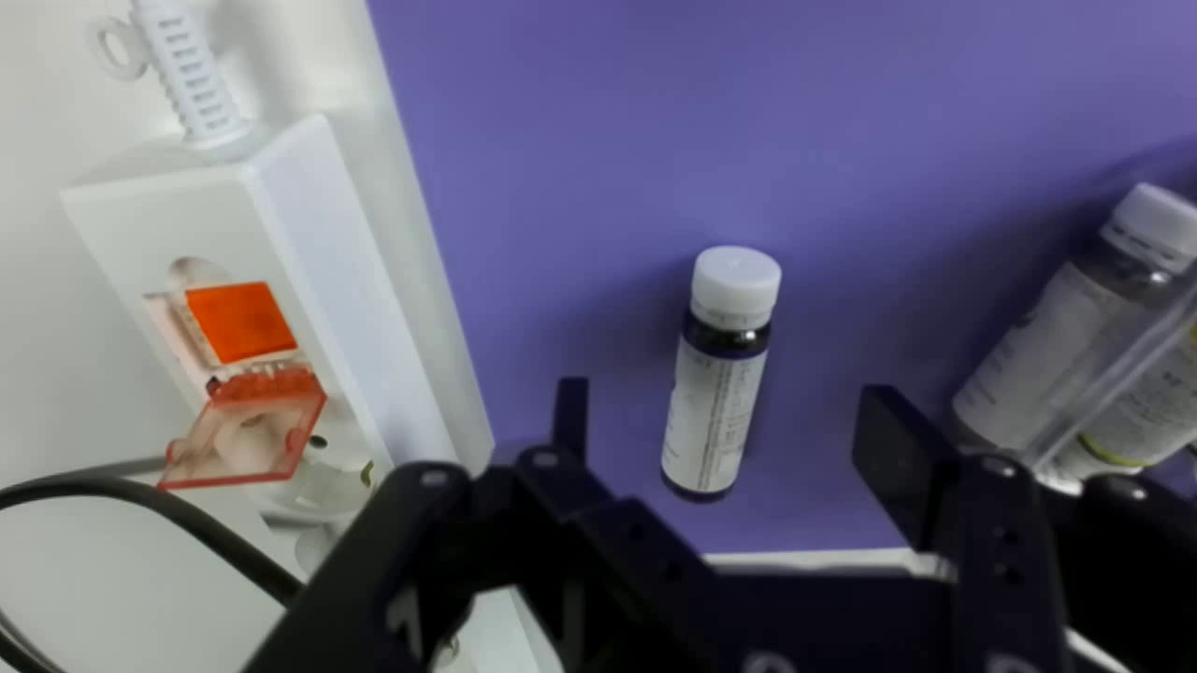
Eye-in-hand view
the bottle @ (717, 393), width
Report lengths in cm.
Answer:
2.4 centimetres
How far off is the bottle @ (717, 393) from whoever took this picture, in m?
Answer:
0.192 metres
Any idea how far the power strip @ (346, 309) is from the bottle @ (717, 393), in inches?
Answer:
4.0 inches
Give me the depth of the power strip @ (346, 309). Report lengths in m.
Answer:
0.174 metres
